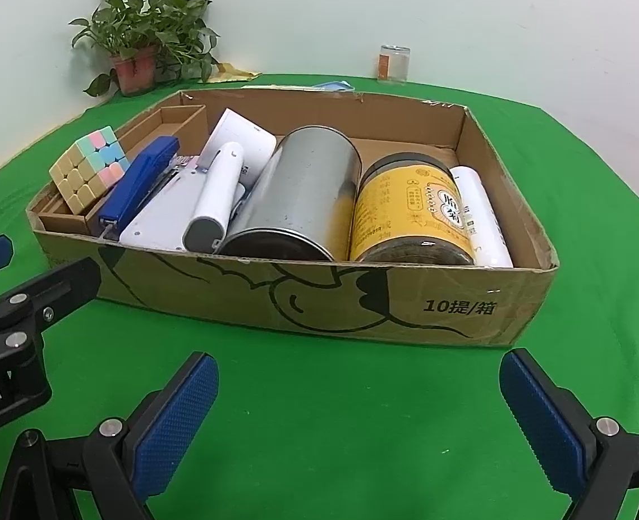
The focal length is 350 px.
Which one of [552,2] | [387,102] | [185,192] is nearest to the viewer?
[185,192]

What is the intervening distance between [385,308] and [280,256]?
0.071 metres

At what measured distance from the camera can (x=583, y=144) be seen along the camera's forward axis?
0.589 metres

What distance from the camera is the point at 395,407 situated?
0.196 m

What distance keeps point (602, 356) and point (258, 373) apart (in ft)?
0.877

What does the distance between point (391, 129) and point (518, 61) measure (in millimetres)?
679

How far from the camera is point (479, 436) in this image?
17.5 cm

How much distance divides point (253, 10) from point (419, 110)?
2.419 feet

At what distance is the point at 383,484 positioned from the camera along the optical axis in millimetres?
160

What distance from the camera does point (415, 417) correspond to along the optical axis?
0.624 ft

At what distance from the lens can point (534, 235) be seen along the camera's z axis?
8.40 inches

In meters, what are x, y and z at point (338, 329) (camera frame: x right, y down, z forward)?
(0.012, 0.047, 0.230)

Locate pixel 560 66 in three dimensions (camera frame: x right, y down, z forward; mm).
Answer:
(706, -584, 728)

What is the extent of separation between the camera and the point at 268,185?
22.9 centimetres

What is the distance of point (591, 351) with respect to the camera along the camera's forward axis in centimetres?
20.8

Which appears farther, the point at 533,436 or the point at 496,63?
the point at 496,63

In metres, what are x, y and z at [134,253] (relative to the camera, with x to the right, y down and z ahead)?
(-0.125, -0.004, 0.210)

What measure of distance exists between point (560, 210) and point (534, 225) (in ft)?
0.725

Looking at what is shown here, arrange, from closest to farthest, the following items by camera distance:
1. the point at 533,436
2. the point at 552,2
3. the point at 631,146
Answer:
the point at 533,436 → the point at 552,2 → the point at 631,146

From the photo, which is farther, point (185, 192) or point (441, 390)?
point (185, 192)

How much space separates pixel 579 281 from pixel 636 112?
1.064 meters

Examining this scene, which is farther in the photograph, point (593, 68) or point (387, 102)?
point (593, 68)

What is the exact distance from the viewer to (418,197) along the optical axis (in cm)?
21.0
